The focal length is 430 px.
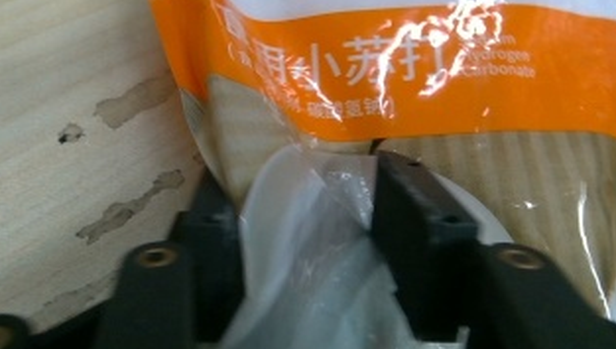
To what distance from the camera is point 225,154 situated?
0.090m

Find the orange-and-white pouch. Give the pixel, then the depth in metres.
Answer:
(406, 52), 0.123 metres

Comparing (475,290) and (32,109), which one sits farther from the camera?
(32,109)

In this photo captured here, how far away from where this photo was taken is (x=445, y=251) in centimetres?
7.7

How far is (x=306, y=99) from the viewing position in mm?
107

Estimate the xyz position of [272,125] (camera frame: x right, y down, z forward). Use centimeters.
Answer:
(-0.8, -1.1, 9.7)

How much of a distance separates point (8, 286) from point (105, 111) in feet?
0.154

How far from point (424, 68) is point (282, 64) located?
0.040 meters

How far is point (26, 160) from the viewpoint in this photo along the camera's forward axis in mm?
98

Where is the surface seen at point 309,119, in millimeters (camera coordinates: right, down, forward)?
(0, -14, 107)

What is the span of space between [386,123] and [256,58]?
40 mm

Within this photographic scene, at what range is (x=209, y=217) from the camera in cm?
7.6

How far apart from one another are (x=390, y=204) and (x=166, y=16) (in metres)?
0.064

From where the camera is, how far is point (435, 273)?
0.078 metres

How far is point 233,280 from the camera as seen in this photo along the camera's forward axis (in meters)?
0.078

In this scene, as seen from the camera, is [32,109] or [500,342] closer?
[500,342]

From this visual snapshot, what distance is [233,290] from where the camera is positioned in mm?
78

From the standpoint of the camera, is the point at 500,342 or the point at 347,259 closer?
the point at 500,342
